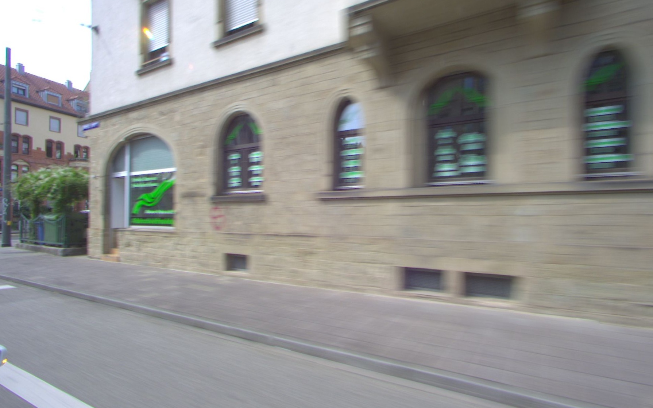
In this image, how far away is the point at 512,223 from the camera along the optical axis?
211 inches

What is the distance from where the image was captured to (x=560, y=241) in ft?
16.5

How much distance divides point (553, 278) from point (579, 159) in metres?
1.63

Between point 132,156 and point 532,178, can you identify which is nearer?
point 532,178

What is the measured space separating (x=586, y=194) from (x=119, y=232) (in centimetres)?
1171

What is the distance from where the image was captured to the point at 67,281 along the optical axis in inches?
316

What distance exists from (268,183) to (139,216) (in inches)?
232

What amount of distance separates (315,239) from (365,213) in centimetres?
120

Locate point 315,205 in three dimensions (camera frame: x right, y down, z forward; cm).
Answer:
(-23, 3, 719)

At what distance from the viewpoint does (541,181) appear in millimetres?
5169

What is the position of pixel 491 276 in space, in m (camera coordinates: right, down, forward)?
(2.58, 1.09, 5.62)

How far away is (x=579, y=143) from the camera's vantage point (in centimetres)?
504

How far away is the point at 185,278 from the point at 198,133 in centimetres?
349

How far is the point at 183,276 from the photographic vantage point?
28.0 ft

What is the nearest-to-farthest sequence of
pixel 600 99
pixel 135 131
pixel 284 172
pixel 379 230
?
pixel 600 99 → pixel 379 230 → pixel 284 172 → pixel 135 131

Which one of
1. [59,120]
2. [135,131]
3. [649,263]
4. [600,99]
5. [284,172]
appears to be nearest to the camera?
[649,263]

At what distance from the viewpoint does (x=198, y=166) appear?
29.9 feet

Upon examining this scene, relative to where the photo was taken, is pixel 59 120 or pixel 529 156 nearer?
pixel 529 156

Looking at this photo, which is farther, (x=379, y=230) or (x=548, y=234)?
(x=379, y=230)

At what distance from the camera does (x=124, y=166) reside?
37.2 ft

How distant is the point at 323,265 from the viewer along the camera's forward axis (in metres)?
7.02

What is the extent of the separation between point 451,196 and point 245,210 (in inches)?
180

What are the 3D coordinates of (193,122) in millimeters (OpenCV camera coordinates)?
(-3445, -2018, 9266)
